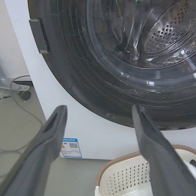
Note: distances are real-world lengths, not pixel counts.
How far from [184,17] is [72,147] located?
1.570 feet

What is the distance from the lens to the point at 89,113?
45.0cm

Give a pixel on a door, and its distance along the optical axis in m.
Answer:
(98, 108), 0.391 m

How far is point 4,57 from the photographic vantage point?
3.213 ft

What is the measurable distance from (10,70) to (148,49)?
3.034 ft

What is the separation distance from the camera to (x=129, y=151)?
1.716 feet

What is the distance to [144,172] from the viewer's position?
485 millimetres

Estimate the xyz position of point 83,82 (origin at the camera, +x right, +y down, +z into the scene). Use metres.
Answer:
(-0.032, -0.034, 0.363)

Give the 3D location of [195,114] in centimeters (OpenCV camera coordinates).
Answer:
(21.8, 3.7, 36.0)

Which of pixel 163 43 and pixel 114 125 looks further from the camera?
pixel 114 125

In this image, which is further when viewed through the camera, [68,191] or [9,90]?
[9,90]

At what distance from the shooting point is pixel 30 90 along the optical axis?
1.040 metres

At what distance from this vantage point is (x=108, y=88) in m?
0.376

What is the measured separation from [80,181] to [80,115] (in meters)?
0.253

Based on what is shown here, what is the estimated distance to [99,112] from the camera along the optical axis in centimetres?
39.7

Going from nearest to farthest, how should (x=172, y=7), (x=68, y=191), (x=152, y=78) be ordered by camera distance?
(x=172, y=7) < (x=152, y=78) < (x=68, y=191)

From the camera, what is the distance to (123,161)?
0.439 metres

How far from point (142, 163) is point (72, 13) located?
1.358 feet
